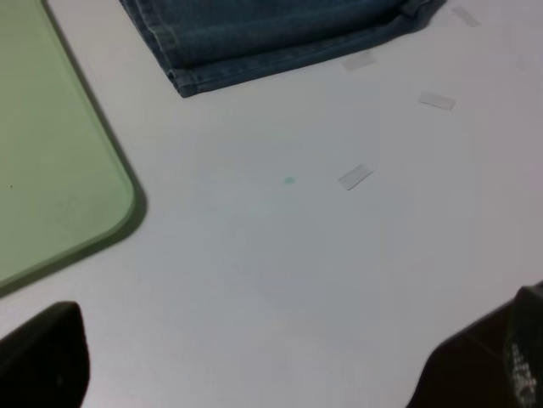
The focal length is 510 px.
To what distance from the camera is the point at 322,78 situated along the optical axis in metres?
0.437

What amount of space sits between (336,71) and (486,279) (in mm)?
207

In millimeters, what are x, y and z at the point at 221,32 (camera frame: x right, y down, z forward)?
(-39, -136, 426)

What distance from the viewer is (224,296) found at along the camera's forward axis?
0.333 metres

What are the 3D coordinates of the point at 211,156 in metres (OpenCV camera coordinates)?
(-0.043, -0.032, 0.393)

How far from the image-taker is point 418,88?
433mm

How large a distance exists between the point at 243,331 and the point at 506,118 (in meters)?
0.270

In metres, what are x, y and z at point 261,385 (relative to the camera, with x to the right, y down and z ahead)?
(-0.004, 0.109, 0.304)

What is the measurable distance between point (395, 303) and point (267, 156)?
142 millimetres

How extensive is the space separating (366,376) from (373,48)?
0.282 metres

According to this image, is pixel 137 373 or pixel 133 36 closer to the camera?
pixel 137 373

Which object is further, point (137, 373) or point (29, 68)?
point (29, 68)

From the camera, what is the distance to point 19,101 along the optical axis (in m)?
0.412

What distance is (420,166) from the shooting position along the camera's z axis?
39.2 cm

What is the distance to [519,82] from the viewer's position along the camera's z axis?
1.437 ft

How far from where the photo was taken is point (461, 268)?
13.69 inches

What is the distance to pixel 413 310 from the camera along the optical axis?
33.1cm

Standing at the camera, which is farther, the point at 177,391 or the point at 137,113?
the point at 137,113

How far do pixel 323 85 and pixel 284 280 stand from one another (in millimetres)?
180

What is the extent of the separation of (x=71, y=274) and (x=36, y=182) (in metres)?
0.079

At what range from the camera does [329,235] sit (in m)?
0.358
